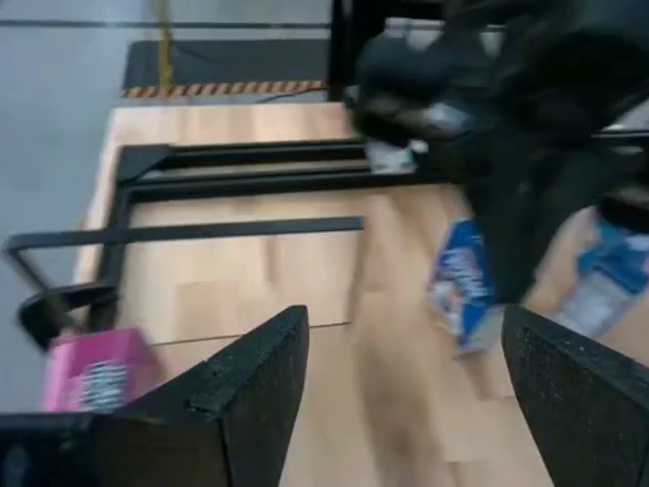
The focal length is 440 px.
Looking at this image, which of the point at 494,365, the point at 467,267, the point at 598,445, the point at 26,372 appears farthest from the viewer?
the point at 26,372

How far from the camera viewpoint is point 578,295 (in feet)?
1.25

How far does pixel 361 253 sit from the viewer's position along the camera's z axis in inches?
19.01

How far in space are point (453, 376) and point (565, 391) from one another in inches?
13.58

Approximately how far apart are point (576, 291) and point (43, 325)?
0.47m

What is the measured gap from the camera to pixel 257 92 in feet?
6.75

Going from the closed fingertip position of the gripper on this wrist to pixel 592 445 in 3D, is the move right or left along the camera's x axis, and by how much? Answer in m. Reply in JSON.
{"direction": "right", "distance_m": 0.023}

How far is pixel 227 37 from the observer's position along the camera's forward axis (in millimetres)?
2403

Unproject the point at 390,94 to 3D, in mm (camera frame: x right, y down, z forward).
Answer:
(30, -69, 200)

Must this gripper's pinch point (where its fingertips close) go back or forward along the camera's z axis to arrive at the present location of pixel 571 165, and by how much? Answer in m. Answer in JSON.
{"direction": "forward", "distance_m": 0.080}

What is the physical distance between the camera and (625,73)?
16.5cm

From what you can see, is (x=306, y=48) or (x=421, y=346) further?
(x=306, y=48)

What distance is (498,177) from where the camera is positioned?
0.627 feet

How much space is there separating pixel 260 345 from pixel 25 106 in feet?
7.63

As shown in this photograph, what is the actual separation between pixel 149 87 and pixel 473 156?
2.19 meters

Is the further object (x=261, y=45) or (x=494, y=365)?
(x=261, y=45)

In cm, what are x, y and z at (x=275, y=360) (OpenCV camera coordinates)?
(-0.9, 2.1, 8.0)

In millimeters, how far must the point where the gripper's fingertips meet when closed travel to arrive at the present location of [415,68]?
129

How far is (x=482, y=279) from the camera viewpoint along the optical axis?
0.33 m

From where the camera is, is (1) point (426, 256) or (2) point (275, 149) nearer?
(1) point (426, 256)

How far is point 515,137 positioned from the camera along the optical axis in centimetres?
18.8

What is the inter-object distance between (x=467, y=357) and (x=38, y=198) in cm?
169.1

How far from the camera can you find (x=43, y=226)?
1552 millimetres

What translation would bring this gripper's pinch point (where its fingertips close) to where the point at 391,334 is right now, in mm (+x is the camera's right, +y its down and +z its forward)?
(45, 69, 314)

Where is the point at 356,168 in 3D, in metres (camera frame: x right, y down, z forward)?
(0.040, -0.093, 0.542)

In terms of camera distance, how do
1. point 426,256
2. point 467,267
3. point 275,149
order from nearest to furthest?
point 467,267 → point 426,256 → point 275,149

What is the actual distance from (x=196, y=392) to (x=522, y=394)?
6.7cm
